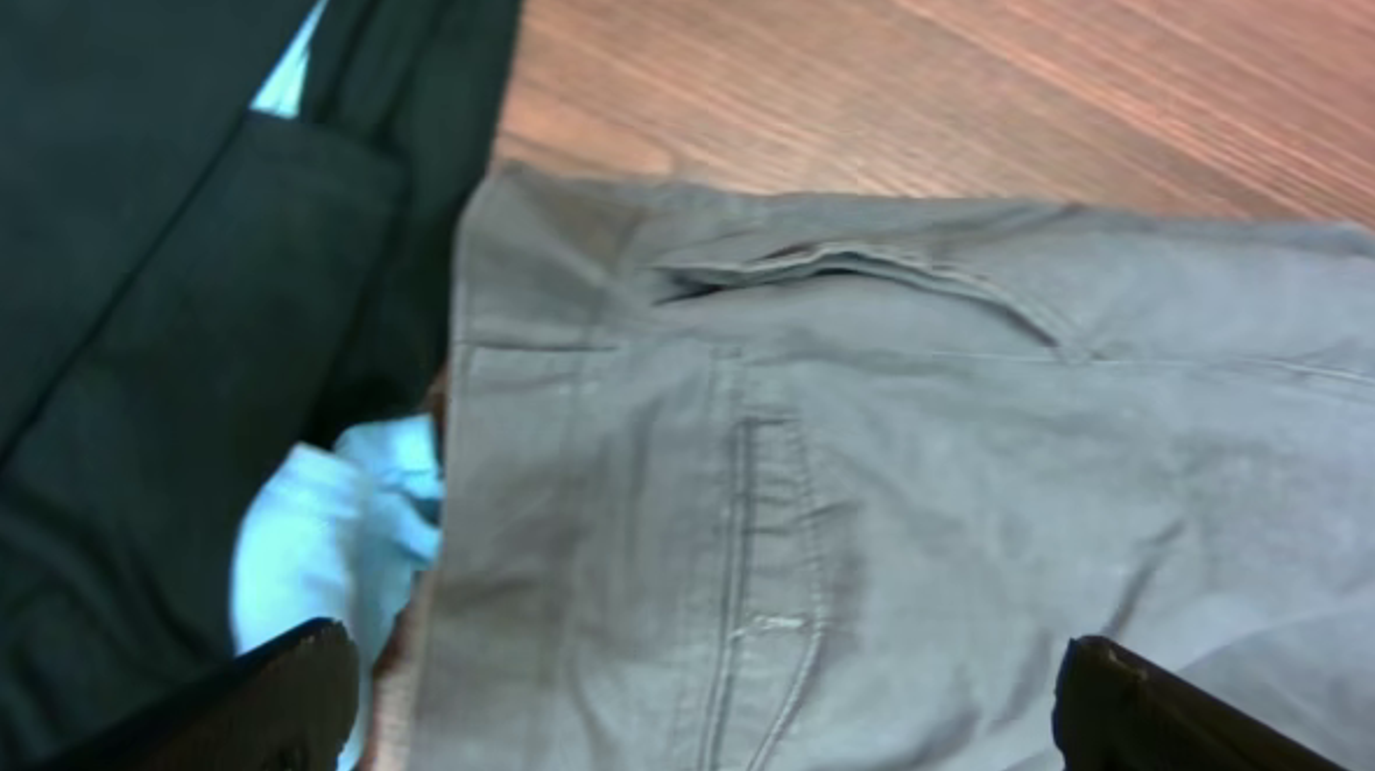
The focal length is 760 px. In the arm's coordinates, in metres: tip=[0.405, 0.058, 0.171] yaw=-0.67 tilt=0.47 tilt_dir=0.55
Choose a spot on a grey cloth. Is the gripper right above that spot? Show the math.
Grey cloth: pixel (882, 439)
Going straight down, the gripper lands at: (622, 485)
Offset right in the picture ~ 0.096 m
Offset up in the picture ~ 0.016 m
Picture right, in the arm's axes = (cos(yaw), sin(yaw)) = (cos(-0.67), sin(-0.67)) = (0.784, -0.621)
Picture up, in the arm's axes = (-sin(yaw), cos(yaw)) = (0.621, 0.784)
Move = offset right * picture right + offset up * picture up = 0.096 * (0.784, -0.621) + 0.016 * (0.621, 0.784) = (0.085, -0.047) m
Target = tip + move = (0.405, 0.058) + (0.085, -0.047) = (0.490, 0.011) m
Distance to move = sqrt(0.085**2 + (-0.047)**2) = 0.097 m
Lined up (within 0.02 m)? 0.097 >= 0.02, so no
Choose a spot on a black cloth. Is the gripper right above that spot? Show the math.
Black cloth: pixel (208, 241)
Going straight down, the gripper lands at: (622, 485)
Offset right in the picture ~ -0.125 m
Offset up in the picture ~ 0.077 m
Picture right, in the arm's axes = (cos(yaw), sin(yaw)) = (cos(-0.67), sin(-0.67)) = (0.784, -0.621)
Picture up, in the arm's axes = (-sin(yaw), cos(yaw)) = (0.621, 0.784)
Move = offset right * picture right + offset up * picture up = -0.125 * (0.784, -0.621) + 0.077 * (0.621, 0.784) = (-0.050, 0.138) m
Target = tip + move = (0.405, 0.058) + (-0.050, 0.138) = (0.355, 0.196) m
Distance to move = sqrt((-0.050)**2 + 0.138**2) = 0.147 m
Lined up (within 0.02 m)? 0.147 >= 0.02, so no
